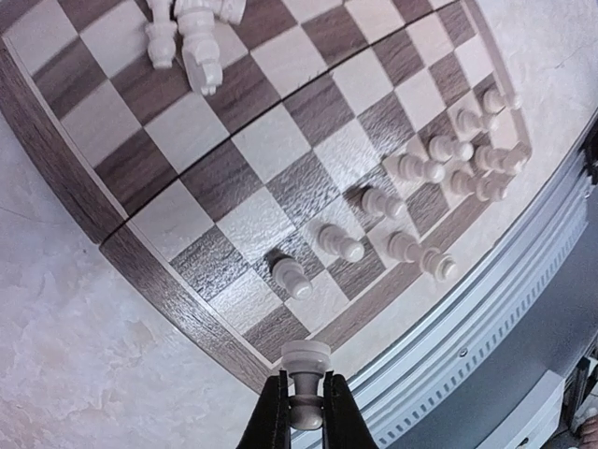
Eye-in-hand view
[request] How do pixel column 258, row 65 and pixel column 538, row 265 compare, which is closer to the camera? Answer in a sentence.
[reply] Between pixel column 258, row 65 and pixel column 538, row 265, the one that comes first in depth is pixel column 258, row 65.
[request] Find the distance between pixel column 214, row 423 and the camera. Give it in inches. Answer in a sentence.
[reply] Pixel column 214, row 423 has a depth from the camera of 8.5 in.
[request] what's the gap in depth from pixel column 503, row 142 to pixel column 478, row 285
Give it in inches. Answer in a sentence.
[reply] Along the optical axis, pixel column 478, row 285 is offset behind pixel column 503, row 142 by 2.5 in.
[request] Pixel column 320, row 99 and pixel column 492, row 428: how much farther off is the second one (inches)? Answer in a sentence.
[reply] The offset in depth of pixel column 492, row 428 relative to pixel column 320, row 99 is 9.1 in.
